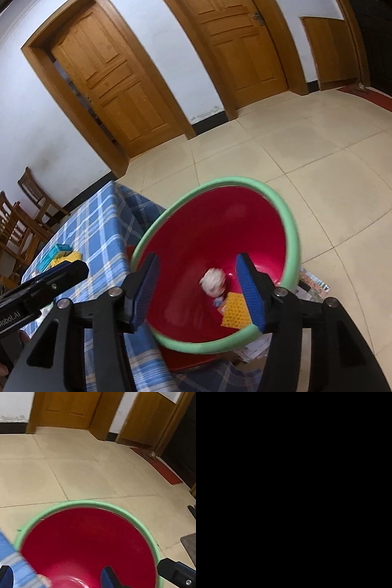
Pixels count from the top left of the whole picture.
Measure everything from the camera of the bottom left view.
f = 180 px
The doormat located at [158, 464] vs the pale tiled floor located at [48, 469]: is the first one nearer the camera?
no
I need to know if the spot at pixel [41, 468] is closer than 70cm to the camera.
no
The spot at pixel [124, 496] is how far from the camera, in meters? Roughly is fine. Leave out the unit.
1.44
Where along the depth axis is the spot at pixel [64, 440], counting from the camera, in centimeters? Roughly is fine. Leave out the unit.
181
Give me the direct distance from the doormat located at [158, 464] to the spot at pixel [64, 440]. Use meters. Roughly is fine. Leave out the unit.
1.35
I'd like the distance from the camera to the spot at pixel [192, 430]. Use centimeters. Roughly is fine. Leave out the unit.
228
